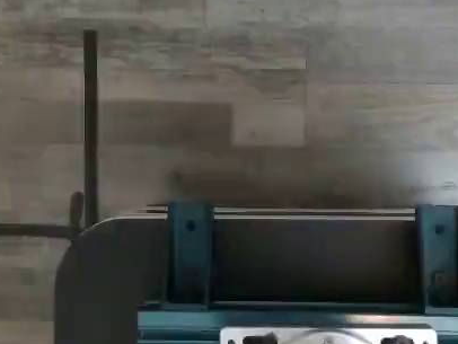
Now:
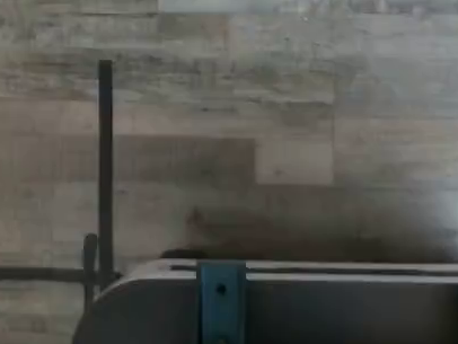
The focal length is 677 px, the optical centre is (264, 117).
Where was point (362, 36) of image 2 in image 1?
[332, 7]
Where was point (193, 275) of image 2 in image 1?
[166, 215]
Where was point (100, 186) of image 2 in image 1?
[86, 148]
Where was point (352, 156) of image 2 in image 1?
[323, 119]
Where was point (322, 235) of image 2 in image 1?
[294, 193]
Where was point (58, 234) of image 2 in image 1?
[46, 193]
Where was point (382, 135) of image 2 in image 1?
[351, 100]
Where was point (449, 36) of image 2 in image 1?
[414, 6]
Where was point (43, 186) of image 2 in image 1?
[32, 148]
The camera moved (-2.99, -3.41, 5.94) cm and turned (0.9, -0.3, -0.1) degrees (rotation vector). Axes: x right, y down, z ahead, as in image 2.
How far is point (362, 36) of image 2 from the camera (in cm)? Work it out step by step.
In image 1: (332, 7)
Lens distortion: small
Without the rotation = (332, 7) rotated by (-0.9, 0.3, 0.1) degrees = (336, 18)
Parallax in x = 336 - 362 = -26 px
Pixels from centre = 336 - 264 = 72 px
Depth = (focal length × move right - pixels from centre × move ahead) / parallax = (677 × (-2.99) - 72 × 5.94) / (-26) = (-2024.23 - 427.68) / (-26) = -2451.91 / (-26) = 94.3 cm
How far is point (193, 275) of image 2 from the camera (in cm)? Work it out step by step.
In image 1: (166, 215)
Lens distortion: small
Without the rotation = (166, 215) rotated by (-0.9, 0.3, 0.1) degrees = (169, 226)
Parallax in y = 226 - 275 = -49 px
Pixels from centre = 226 - 117 = 109 px
Depth = (focal length × move down - pixels from centre × move ahead) / parallax = (677 × (-3.41) - 109 × 5.94) / (-49) = (-2308.57 - 647.46) / (-49) = -2956.03 / (-49) = 60.3 cm
